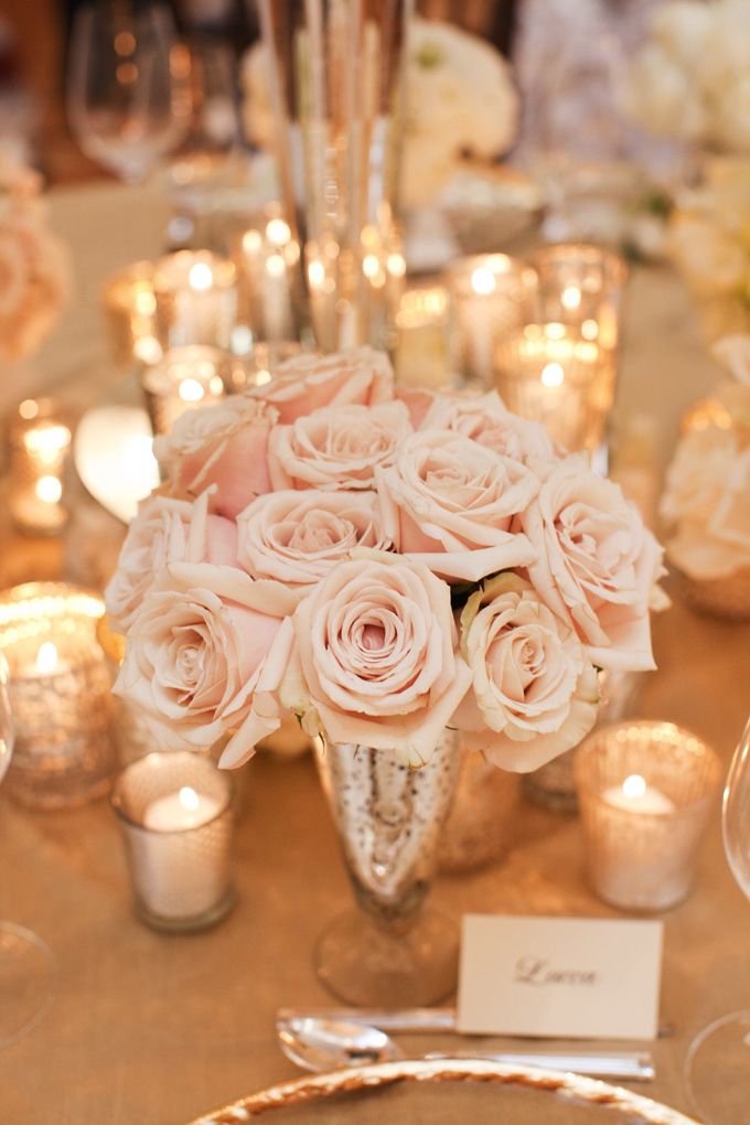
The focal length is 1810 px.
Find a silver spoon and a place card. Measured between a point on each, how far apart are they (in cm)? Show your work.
Silver spoon: pixel (378, 1047), depth: about 80.5 cm
Place card: pixel (560, 977), depth: about 83.4 cm
Gap in the image plane: about 8.7 cm
Depth gap = 83.4 - 80.5 = 2.9 cm
Straight-line distance = sqrt(gap in the image plane^2 + depth gap^2) = sqrt(8.7^2 + 2.9^2) = 9.2 cm
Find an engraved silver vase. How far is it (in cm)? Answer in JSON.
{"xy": [388, 877], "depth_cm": 82.4}
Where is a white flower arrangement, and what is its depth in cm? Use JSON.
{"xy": [436, 105], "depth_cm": 144.4}
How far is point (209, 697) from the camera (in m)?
0.689
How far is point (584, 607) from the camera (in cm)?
69.4
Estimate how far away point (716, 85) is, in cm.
142.1
